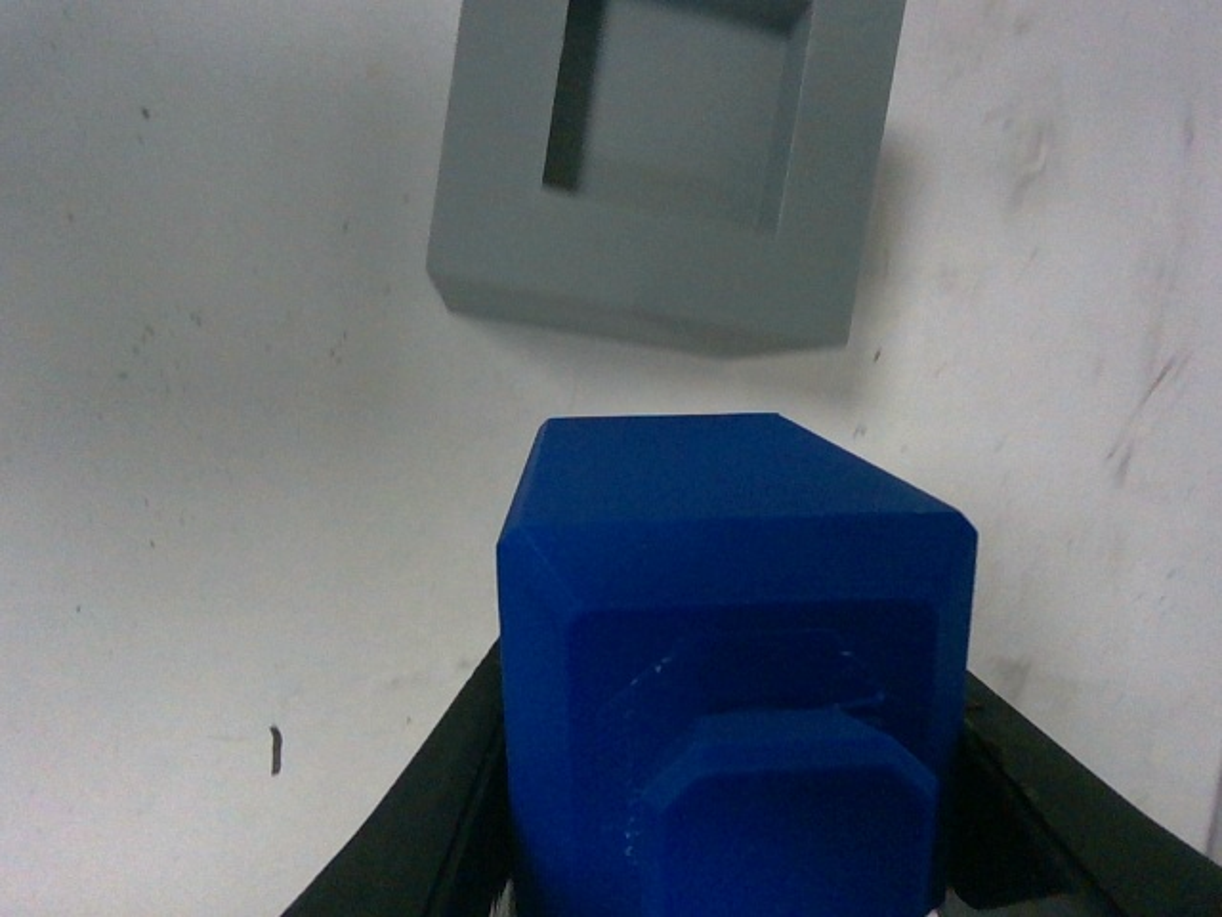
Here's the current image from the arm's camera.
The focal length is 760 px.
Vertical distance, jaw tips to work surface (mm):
141
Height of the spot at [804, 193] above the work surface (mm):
78
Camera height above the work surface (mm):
235
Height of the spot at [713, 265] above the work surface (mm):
79
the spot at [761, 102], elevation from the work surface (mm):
65
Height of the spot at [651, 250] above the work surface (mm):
79
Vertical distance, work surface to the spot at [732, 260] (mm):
79
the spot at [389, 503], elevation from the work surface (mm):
0
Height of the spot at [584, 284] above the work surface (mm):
79
